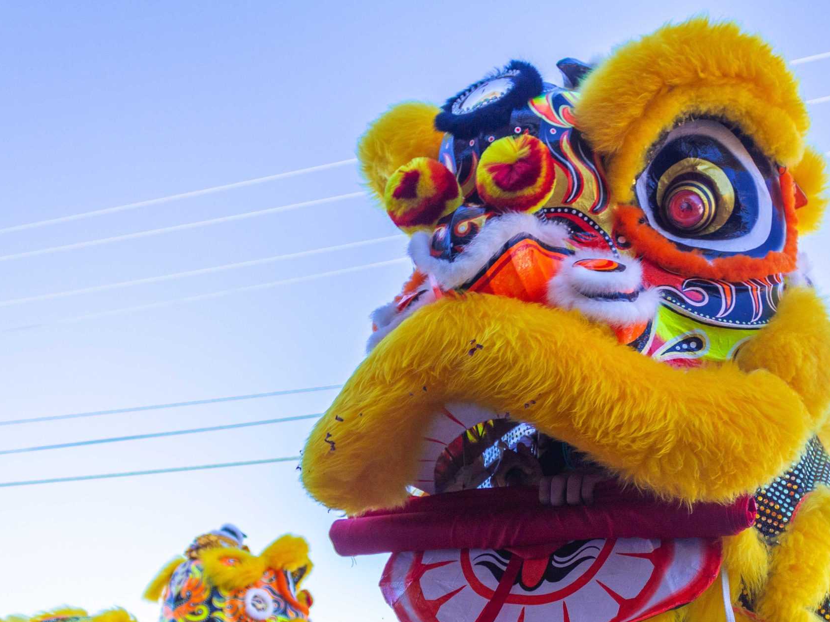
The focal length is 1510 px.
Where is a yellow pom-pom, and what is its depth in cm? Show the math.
Position in the image: (515, 173)
Opposite edges: (478, 192), (549, 156)
Apparent size = √((549 - 478)² + (192 - 156)²) = 80 px
Real size ≈ 9.9 cm
Distance from the camera = focal length × real size / apparent size = 1510 × 9.9 / 80 = 186.9 cm
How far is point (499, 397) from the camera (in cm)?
169.2
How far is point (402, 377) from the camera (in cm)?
175.1
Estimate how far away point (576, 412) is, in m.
1.675
